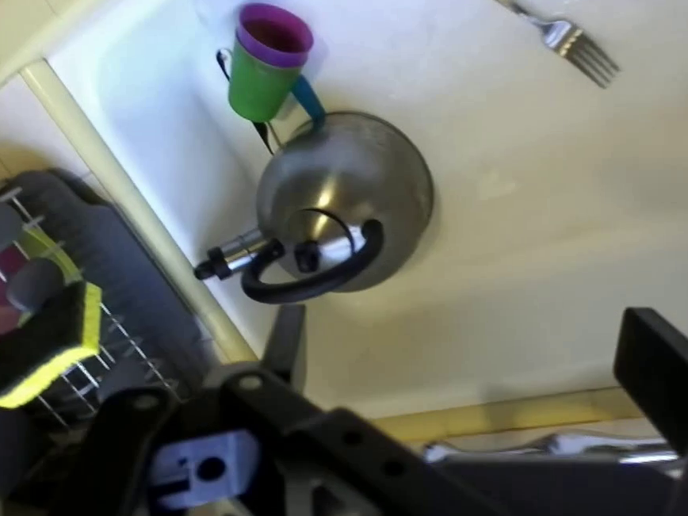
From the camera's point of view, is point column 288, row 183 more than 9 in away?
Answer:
Yes
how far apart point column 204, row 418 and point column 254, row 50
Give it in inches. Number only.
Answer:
20.3
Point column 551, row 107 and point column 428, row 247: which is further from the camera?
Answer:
point column 428, row 247
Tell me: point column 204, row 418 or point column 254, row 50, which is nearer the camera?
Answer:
point column 204, row 418
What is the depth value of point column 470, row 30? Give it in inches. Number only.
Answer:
21.6
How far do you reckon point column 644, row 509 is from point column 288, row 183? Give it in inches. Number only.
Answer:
21.1
